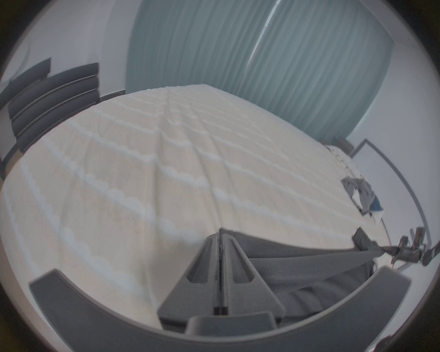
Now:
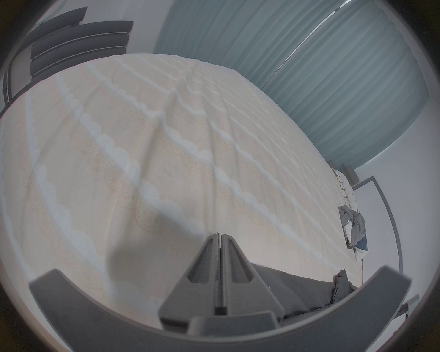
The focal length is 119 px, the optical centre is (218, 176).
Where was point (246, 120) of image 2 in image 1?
[228, 133]
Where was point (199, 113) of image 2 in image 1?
[185, 144]
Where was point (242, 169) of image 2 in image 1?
[236, 181]
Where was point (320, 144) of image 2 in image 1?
[306, 126]
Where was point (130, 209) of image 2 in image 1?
[156, 243]
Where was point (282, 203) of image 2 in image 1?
[281, 199]
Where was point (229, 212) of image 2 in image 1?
[234, 222]
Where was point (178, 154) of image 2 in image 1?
[179, 188]
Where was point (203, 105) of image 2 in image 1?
[186, 134]
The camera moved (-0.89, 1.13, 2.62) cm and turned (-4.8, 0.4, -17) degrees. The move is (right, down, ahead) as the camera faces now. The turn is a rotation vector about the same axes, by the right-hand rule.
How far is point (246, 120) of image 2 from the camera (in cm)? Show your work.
Same point in image 1: (228, 133)
Lens distortion: small
With the camera's turn undone = (228, 133) rotated by (4.8, -0.4, 17) degrees = (242, 126)
Parallax in y = 126 - 120 = 6 px, too small to triangulate
Estimated depth: about 28.6 cm
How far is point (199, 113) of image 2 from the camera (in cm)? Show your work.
Same point in image 1: (185, 144)
Lens distortion: too large to triangulate
Estimated depth: about 19.4 cm
